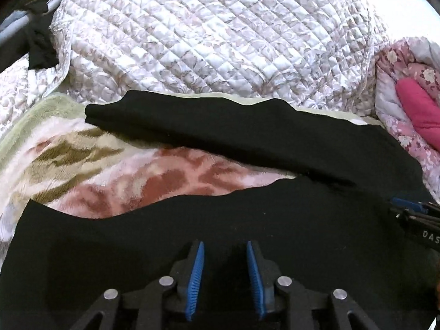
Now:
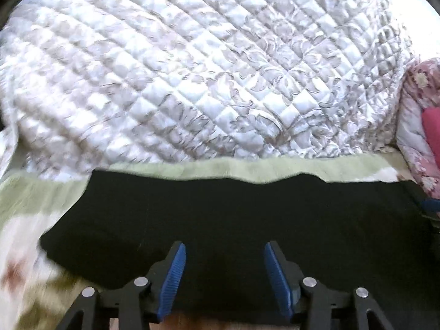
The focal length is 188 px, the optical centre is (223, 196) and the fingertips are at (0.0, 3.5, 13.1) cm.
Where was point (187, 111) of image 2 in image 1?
[199, 61]
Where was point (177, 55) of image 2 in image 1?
[196, 29]
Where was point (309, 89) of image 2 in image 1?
[285, 55]
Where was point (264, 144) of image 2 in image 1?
[252, 92]
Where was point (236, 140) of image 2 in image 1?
[231, 85]
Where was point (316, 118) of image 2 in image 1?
[291, 75]
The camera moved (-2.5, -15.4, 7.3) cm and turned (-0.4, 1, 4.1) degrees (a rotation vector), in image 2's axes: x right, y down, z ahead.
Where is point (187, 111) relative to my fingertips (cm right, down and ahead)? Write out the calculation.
In image 1: (199, 61)
Lens distortion: too large to triangulate
Depth ≈ 23.1 cm
Right of the camera ≈ -4.9 cm
Down from the camera ≈ -11.5 cm
From the fingertips = (right, down, depth) − fingertips = (-4.9, -11.5, 23.1) − (0.0, 3.5, 13.1) = (-4.9, -15.0, 10.0) cm
Is that point where the fingertips would close? no
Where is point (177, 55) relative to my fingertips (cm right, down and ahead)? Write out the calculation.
In image 1: (196, 29)
Lens distortion: too large to triangulate
Depth ≈ 19.2 cm
Right of the camera ≈ -6.2 cm
Down from the camera ≈ -18.7 cm
From the fingertips = (right, down, depth) − fingertips = (-6.2, -18.7, 19.2) − (0.0, 3.5, 13.1) = (-6.2, -22.2, 6.1) cm
Is that point where the fingertips would close? no
